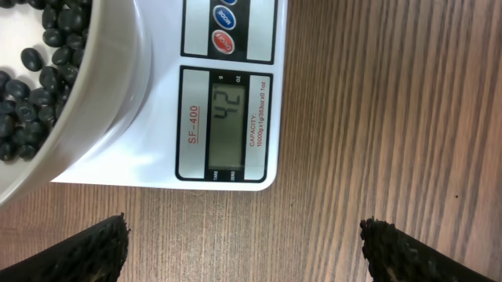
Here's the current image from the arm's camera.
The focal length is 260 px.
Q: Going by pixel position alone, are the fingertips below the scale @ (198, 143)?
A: yes
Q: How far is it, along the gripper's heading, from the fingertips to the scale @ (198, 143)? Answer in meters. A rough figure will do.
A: 0.07
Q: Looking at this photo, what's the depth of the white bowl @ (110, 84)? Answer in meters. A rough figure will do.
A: 0.09
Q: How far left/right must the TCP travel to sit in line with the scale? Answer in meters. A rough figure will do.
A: 0.03 left
